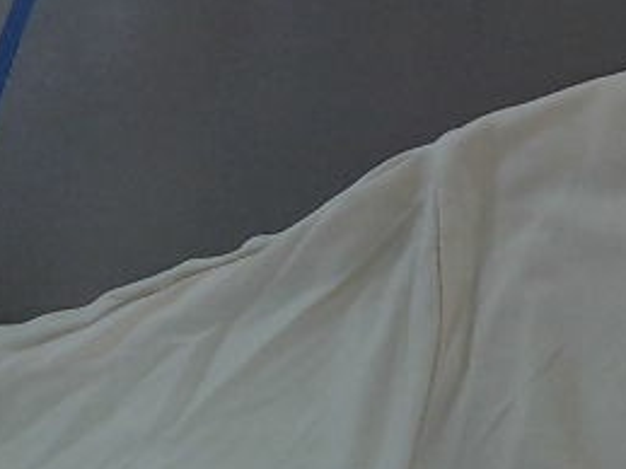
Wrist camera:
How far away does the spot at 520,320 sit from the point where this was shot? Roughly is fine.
326 mm
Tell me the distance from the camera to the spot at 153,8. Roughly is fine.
418 mm
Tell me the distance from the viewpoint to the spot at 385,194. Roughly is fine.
350 mm
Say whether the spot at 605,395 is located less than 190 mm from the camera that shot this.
no
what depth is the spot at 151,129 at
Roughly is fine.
400 mm
